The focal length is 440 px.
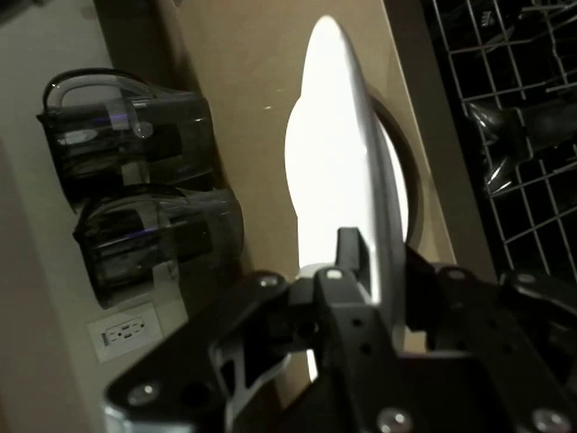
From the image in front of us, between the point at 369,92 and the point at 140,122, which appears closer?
the point at 369,92

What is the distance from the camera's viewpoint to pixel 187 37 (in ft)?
2.47

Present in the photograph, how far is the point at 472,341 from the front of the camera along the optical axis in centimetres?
9.2

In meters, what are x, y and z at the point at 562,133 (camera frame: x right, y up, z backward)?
(0.321, 0.097, -0.517)

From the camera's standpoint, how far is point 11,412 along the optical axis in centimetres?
75.2

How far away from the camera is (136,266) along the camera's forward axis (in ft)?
2.24

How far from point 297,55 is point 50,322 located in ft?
2.12

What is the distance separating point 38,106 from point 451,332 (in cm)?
89.6

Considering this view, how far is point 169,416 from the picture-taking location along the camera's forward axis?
8.0 cm

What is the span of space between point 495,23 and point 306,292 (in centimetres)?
55.0

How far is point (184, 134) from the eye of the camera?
766mm

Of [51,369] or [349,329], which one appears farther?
[51,369]

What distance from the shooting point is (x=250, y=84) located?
0.59m

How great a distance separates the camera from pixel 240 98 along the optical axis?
63.4cm

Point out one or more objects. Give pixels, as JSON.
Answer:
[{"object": "white plate", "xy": [335, 121]}]

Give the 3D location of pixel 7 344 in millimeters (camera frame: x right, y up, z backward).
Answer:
(-482, -220, -758)

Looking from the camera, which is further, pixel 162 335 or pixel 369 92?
pixel 162 335

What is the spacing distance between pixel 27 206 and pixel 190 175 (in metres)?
0.29
